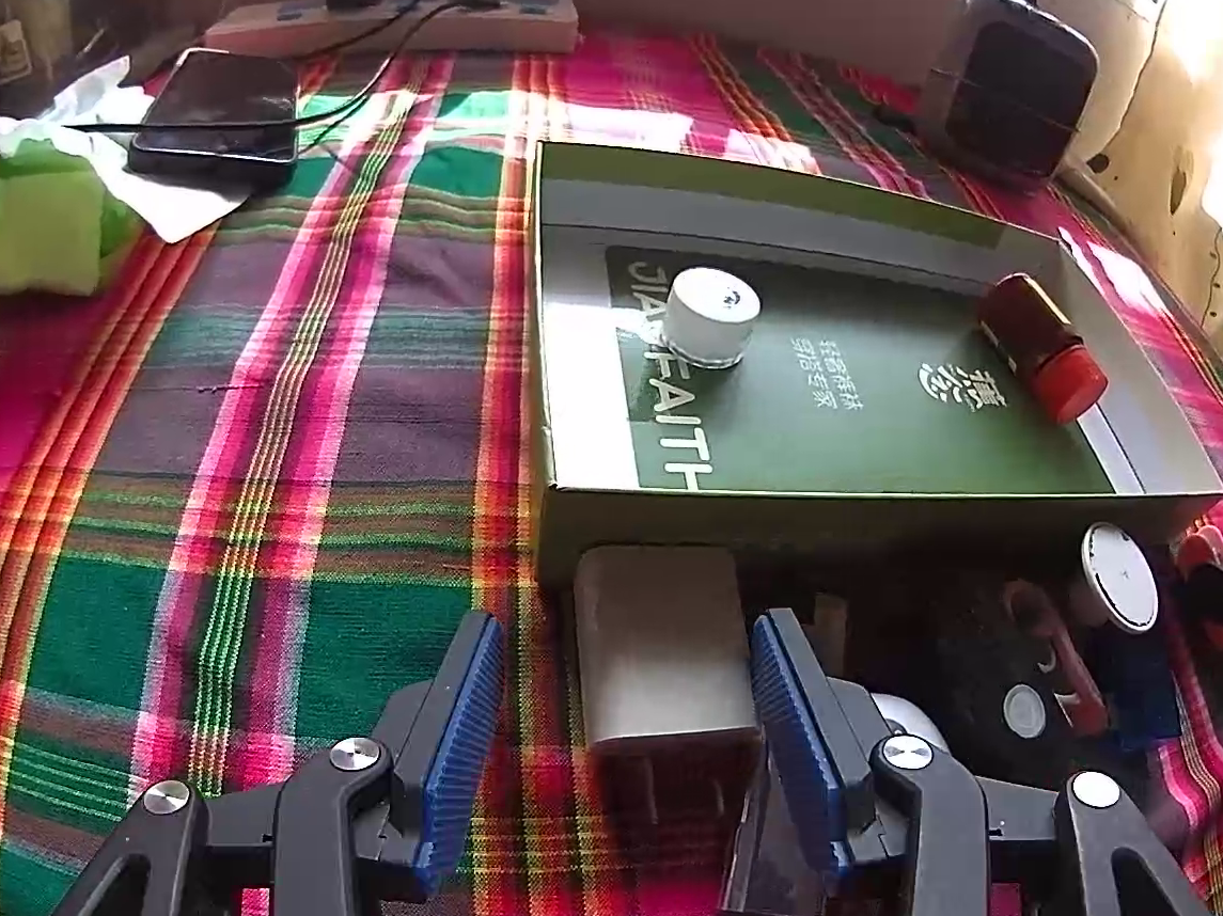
**If a cursor that belongs on the phone sat on the white charger block at (663, 657) instead, which way would it be off, right or left?**
Right.

**Turn the photo upside down with a half-turn. Is the white charger block at (663, 657) then to the left or right of the power strip?**
Left.

**Is the power strip the wrong answer to 'which is more to the right in this image, the power strip or the red-capped bottle at (1045, 344)?'**
Yes.

**Suppose a toss meant for the phone hit the white round disc instead. Did it go wide to the right or left of the target, as seen by the camera?**
Right.

**After turning the picture upside down, would the phone end up nearer the bottom edge than the red-capped bottle at (1045, 344)?**
Yes.

**Scanning this photo from bottom to top, which do you reach first, the power strip or the white-capped jar?**
The white-capped jar.

